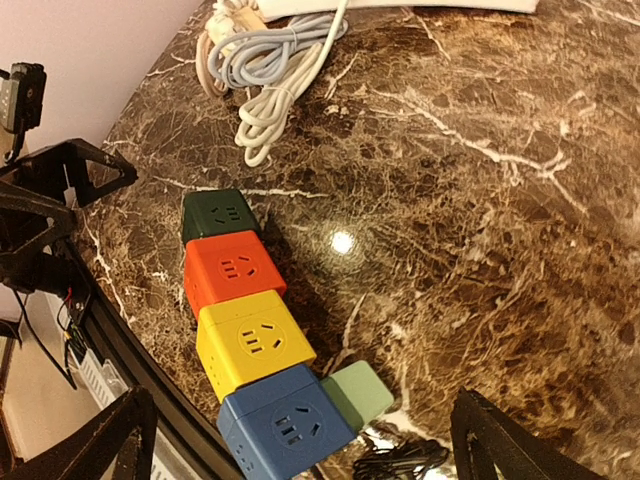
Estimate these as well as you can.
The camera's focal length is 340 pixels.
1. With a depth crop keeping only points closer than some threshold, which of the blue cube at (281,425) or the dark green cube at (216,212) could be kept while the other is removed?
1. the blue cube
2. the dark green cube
1. the blue cube
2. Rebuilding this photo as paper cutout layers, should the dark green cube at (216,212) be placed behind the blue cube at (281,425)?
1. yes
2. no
1. yes
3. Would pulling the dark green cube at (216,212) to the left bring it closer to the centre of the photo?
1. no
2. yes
1. no
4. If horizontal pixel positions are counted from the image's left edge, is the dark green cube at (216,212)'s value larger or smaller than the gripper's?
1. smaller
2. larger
1. smaller
